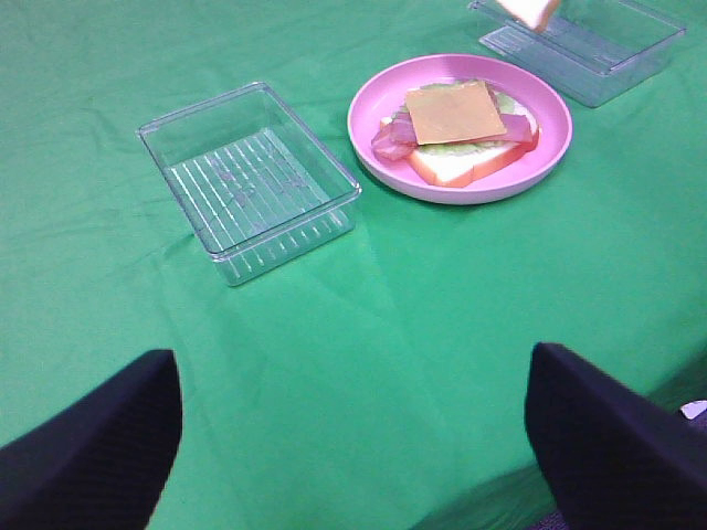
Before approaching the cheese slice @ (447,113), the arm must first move ten centimetres right and zero centimetres up.
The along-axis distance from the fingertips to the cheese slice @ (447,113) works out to forty-three centimetres.
